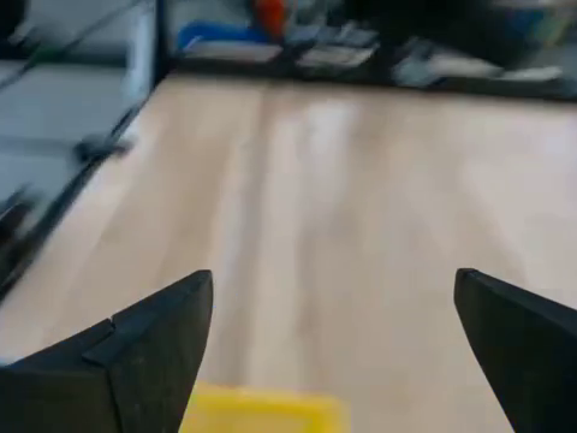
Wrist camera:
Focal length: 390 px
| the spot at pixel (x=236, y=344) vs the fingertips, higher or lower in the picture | lower |
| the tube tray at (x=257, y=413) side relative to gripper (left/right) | left |
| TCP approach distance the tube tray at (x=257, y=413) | 5 centimeters |
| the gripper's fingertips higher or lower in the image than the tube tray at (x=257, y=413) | higher |
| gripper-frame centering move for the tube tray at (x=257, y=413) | left by 3 centimeters and down by 10 centimeters |
